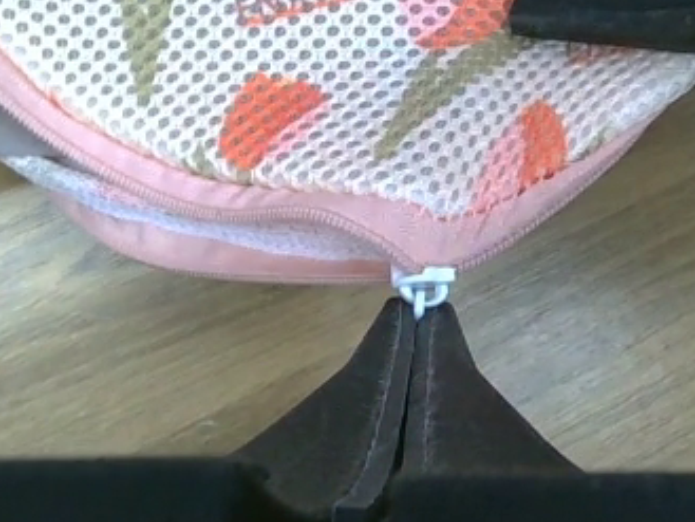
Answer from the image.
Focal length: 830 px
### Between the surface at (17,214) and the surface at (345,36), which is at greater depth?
surface at (17,214)

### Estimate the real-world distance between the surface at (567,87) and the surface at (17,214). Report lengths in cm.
13

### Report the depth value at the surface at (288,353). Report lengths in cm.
21

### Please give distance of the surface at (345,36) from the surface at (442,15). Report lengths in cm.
2

